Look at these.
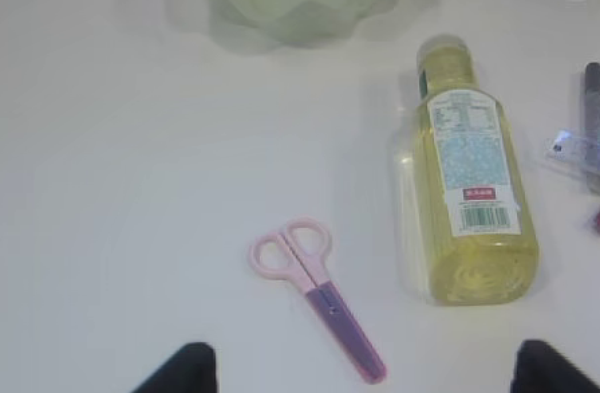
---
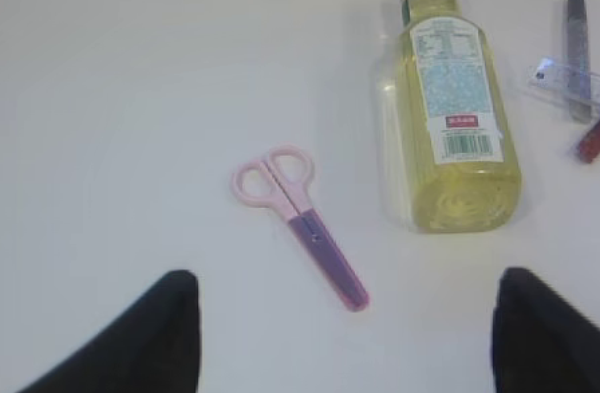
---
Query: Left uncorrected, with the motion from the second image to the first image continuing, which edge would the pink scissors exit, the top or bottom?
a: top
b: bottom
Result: b: bottom
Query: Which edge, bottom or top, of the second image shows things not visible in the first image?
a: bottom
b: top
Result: a: bottom
